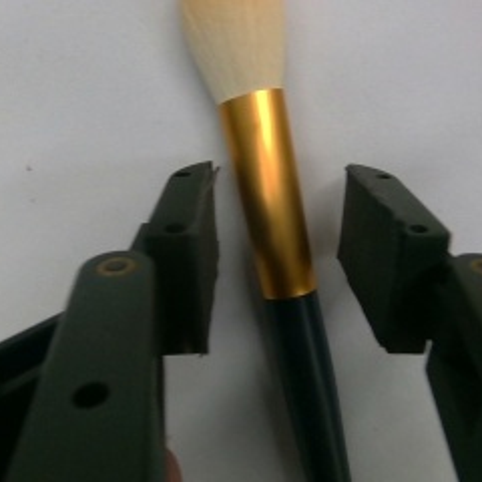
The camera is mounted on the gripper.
The physical length of the gold ferrule comes to roughly 1.8 in.
The width of the gold ferrule is 0.5 in.
